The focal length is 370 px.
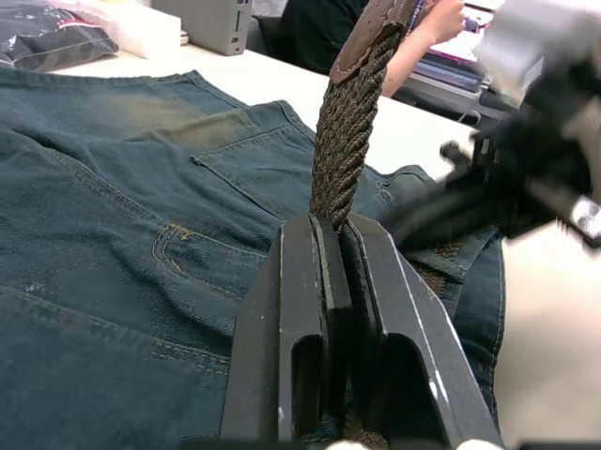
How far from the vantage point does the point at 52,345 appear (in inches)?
6.83

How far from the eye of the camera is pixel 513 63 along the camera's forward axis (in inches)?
6.23

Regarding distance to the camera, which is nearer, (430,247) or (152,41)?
(430,247)

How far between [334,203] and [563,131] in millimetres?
134

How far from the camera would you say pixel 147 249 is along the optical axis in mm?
227

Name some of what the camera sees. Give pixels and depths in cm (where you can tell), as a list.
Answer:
- belt strap (352, 131): 8.8 cm
- person (412, 37)

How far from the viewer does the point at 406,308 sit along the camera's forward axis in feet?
0.20

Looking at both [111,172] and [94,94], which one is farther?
[94,94]

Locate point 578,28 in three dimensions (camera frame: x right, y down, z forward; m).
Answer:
(0.105, -0.074, 0.138)

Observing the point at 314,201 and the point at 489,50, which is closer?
the point at 314,201

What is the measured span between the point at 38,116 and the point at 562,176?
41.3 centimetres

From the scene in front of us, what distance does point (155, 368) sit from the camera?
0.582ft

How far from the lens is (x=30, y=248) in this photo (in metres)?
0.21

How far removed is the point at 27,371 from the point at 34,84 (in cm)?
35.9

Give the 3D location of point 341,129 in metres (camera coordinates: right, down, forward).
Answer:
(0.010, -0.024, 0.094)

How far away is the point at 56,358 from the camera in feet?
0.56

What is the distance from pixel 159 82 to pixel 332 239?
51.2 cm

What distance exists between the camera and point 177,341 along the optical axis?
191 mm
